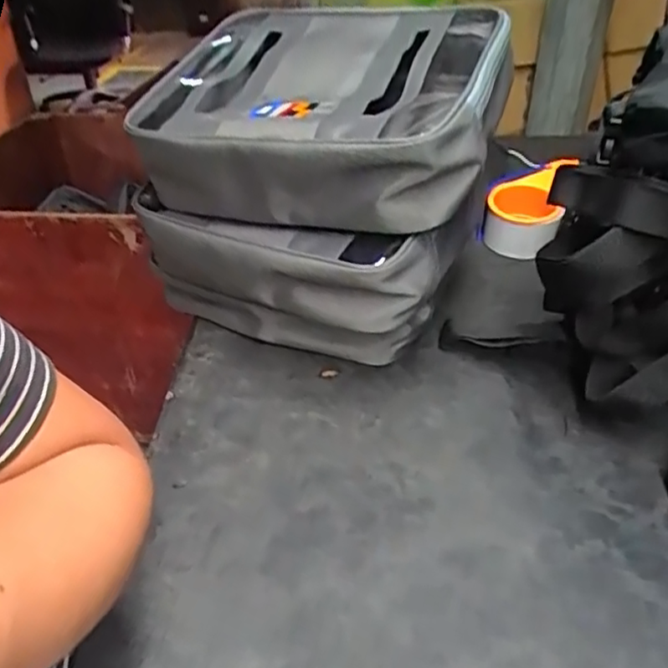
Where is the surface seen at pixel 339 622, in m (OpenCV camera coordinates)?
(0.003, 0.169, 0.357)

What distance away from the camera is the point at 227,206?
0.487 m

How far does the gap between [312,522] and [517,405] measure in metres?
0.203

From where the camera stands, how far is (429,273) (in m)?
0.462

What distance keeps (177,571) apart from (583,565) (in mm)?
257

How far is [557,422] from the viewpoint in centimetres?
48.9

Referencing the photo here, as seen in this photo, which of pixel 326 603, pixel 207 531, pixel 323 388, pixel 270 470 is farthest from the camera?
pixel 323 388

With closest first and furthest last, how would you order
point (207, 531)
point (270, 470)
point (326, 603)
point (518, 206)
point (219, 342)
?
point (326, 603) < point (207, 531) < point (270, 470) < point (219, 342) < point (518, 206)

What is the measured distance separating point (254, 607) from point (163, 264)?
1.057 feet

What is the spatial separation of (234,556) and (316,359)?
20.4 centimetres

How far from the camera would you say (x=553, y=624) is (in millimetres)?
356

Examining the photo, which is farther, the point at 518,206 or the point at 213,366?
the point at 518,206

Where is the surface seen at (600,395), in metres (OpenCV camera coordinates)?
(0.201, 0.047, 0.467)

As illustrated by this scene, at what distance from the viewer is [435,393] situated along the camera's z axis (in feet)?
1.685

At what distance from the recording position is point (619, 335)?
44.7cm

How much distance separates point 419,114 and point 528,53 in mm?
1013

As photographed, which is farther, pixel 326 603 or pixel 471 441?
pixel 471 441

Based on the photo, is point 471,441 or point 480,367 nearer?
point 471,441

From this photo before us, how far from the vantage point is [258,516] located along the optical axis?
0.414 meters

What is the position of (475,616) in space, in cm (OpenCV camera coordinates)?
(8.4, 16.7, 36.2)

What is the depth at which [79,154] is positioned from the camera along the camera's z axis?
1.724 m

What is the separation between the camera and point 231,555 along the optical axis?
39.4cm

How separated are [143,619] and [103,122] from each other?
1.593 meters
